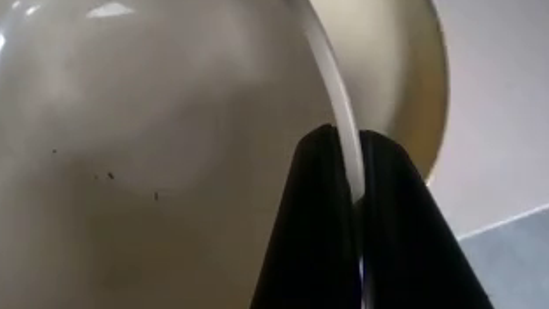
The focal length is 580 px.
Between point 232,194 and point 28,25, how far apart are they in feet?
0.262

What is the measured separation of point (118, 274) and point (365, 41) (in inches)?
4.61

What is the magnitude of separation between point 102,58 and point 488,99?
128 millimetres

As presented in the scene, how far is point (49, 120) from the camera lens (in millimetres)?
187

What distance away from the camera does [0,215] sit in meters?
0.186

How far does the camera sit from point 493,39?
19.4 centimetres

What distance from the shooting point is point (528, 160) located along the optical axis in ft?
0.624

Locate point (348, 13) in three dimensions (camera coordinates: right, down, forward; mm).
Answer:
(27, -52, 209)

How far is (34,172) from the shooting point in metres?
0.189

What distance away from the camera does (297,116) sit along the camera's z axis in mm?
148

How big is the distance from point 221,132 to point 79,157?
50 mm

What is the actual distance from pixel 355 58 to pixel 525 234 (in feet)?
1.396

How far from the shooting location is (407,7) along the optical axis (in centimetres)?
20.0

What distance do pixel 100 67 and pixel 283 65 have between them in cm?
6.4

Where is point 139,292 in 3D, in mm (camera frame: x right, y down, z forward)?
(-41, 42, 179)

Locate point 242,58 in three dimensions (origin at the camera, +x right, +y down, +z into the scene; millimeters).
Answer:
(-8, -26, 160)

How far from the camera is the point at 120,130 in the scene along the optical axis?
0.603 feet

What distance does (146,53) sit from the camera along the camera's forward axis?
0.577 feet
